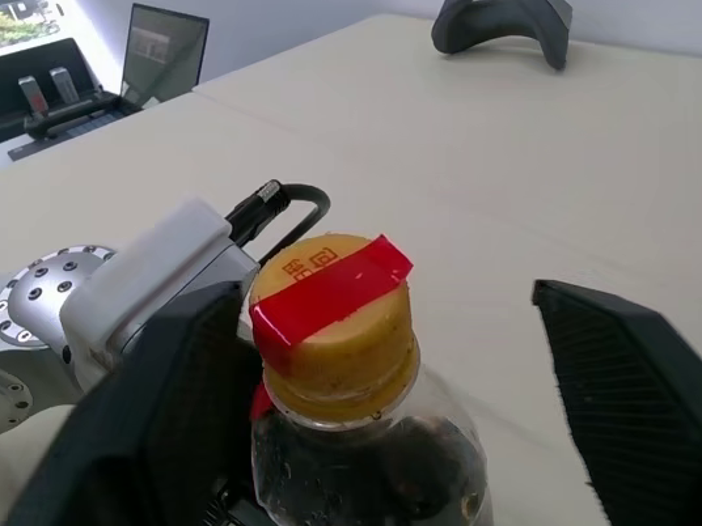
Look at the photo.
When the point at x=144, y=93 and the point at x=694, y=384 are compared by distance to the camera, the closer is the point at x=694, y=384.
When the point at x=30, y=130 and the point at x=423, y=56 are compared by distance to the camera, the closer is the point at x=423, y=56.
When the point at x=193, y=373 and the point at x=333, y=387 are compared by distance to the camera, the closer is the point at x=193, y=373.
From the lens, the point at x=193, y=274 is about 5 inches away.
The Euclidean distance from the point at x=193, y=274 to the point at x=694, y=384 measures 4 inches.
